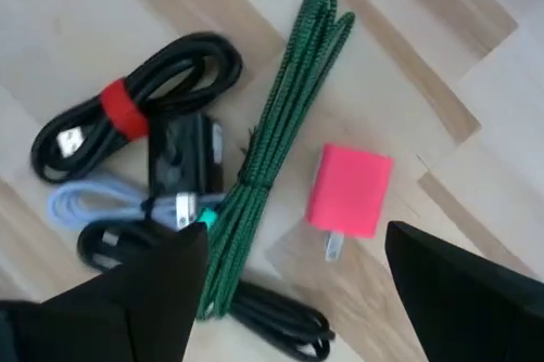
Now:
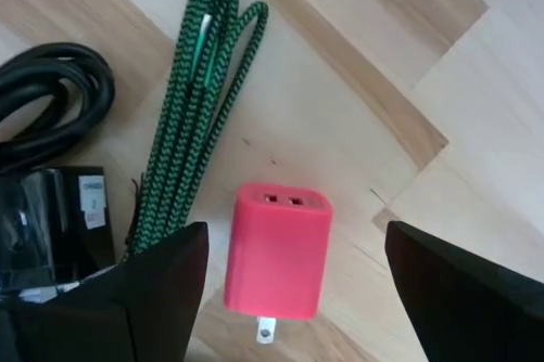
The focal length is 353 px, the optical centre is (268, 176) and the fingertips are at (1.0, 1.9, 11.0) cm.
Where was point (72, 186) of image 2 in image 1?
[209, 130]
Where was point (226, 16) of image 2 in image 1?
[326, 20]
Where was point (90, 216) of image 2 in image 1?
[216, 153]
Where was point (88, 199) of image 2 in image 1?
[216, 141]
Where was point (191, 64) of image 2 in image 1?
[302, 50]
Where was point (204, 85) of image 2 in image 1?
[307, 66]
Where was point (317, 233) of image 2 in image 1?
[380, 175]
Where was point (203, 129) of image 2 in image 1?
[305, 96]
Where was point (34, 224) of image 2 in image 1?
[183, 152]
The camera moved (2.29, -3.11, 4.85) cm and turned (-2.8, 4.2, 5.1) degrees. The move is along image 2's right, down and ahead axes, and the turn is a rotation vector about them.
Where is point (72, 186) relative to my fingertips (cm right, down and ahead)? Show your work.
In image 1: (209, 130)
Lens distortion: small
Corrected for the turn = (209, 130) rotated by (2.8, -4.2, -5.1) degrees = (177, 118)
Shift in x = 177 - 72 = 105 px
Pixels from centre = 177 - 268 = -91 px
Depth = (focal length * move right - pixels from centre * move ahead) / shift = (353 * 2.29 - (-91) * 4.85) / 105 = (808.37 - (-441.35)) / 105 = 1249.72 / 105 = 11.9 cm
Right of the camera = (x - centre x) * depth / focal length = (72 - 268) * 11.9 / 353 = -6.6 cm
Down from the camera = (y - centre y) * depth / focal length = (186 - 176) * 11.9 / 353 = 0.3 cm
From the fingertips = (right, down, depth) - fingertips = (-6.6, 0.3, 11.9) - (1.0, 1.9, 11.0) = (-7.6, -1.6, 0.9) cm
Would closing now pinch that exact spot? no
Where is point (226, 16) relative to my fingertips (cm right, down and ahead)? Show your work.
In image 1: (326, 20)
Lens distortion: small
Corrected for the turn = (326, 20) rotated by (2.8, -4.2, -5.1) degrees = (286, -3)
Shift in x = 286 - 226 = 60 px
Pixels from centre = 286 - 268 = 18 px
Depth = (focal length * move right - pixels from centre * move ahead) / shift = (353 * 2.29 - 18 * 4.85) / 60 = (808.37 - 87.3) / 60 = 721.07 / 60 = 12.0 cm
Right of the camera = (x - centre x) * depth / focal length = (226 - 268) * 12.0 / 353 = -1.4 cm
Down from the camera = (y - centre y) * depth / focal length = (16 - 176) * 12.0 / 353 = -5.4 cm
From the fingertips = (right, down, depth) - fingertips = (-1.4, -5.4, 12.0) - (1.0, 1.9, 11.0) = (-2.4, -7.3, 1.0) cm
Would closing now pinch that exact spot? no
